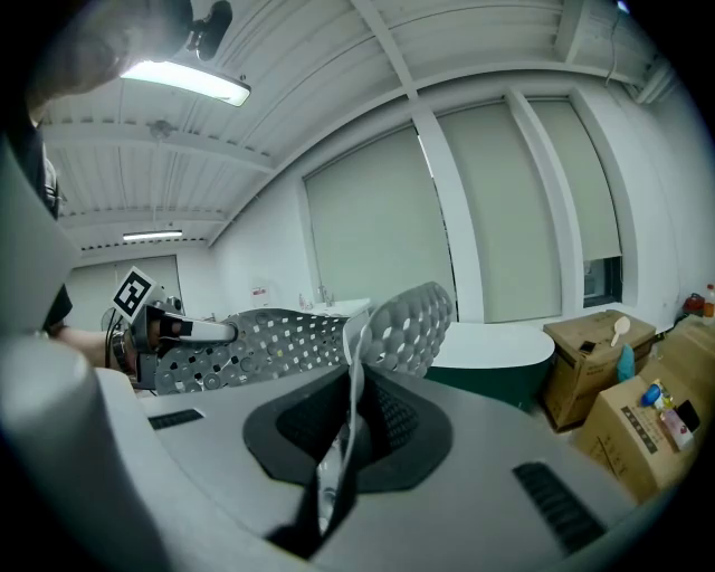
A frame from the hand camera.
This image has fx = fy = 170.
lens-to-spot at <361, 293> distance: 1.9 m.
depth reading for the spot at <277, 304>: 2.5 m.
the spot at <413, 219>/the spot at <273, 359> farther from lens: The spot at <413, 219>.
depth to the spot at <511, 282>: 1.2 m.
the spot at <406, 260> depth (from camera): 1.6 m.
the spot at <277, 304> to the spot at <413, 219> straight line: 2.2 m.
the spot at <422, 266> depth (from camera): 1.6 m.
measured distance the spot at <361, 293> to the spot at <273, 359>: 1.7 m.
